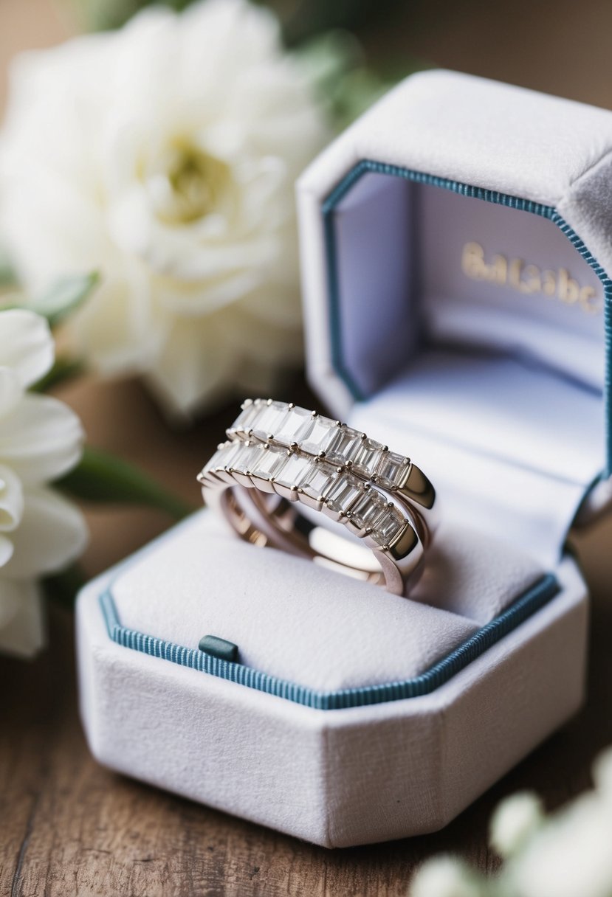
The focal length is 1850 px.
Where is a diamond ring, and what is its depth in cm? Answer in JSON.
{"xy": [328, 484], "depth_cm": 17.7}
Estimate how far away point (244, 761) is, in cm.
17.4
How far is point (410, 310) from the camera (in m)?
0.217
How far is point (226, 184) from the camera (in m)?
0.219
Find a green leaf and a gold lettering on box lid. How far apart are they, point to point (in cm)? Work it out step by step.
Green leaf: at (119, 484), depth ≈ 20.8 cm
Gold lettering on box lid: at (529, 278), depth ≈ 20.2 cm
Difference in the image plane ≈ 5.1 cm
Depth difference = 20.8 - 20.2 = 0.6 cm
Straight-line distance = √(difference in the image plane² + depth difference²) = √(5.1² + 0.6²) = 5.1 cm
